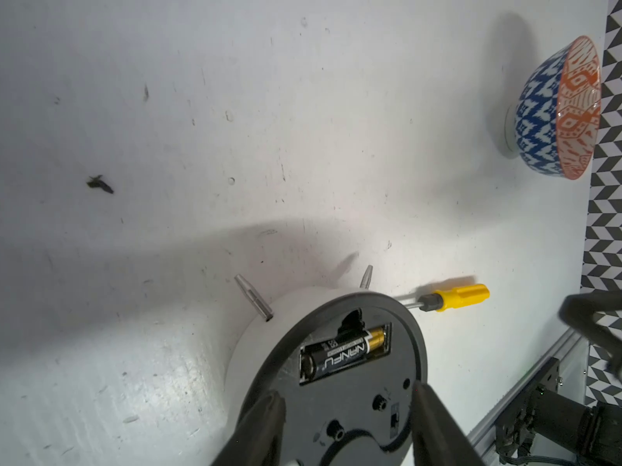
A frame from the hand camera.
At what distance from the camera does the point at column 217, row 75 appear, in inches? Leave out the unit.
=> 5.4
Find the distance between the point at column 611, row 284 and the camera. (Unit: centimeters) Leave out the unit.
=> 47.9
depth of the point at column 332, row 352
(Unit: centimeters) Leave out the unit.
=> 12.6
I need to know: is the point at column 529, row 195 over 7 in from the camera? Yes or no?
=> Yes.
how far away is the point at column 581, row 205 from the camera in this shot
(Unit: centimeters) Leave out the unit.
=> 47.1
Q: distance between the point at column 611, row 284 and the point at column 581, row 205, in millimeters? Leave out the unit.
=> 153
